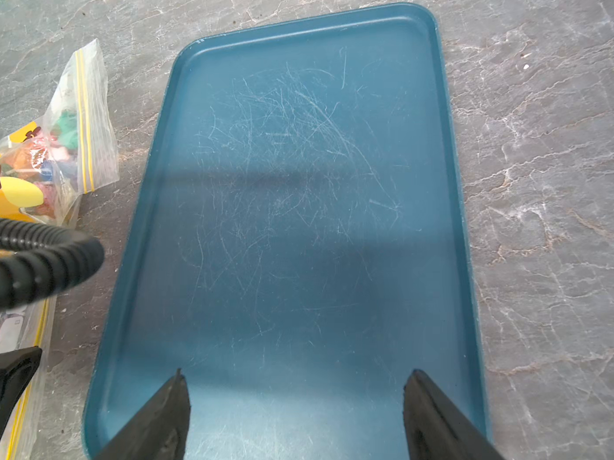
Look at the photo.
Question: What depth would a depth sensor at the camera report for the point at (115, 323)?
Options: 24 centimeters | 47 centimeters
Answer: 24 centimeters

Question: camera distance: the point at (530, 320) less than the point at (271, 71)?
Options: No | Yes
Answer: Yes

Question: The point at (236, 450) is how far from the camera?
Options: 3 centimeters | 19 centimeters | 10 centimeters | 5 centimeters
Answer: 19 centimeters

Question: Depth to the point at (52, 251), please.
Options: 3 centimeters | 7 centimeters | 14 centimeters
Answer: 7 centimeters

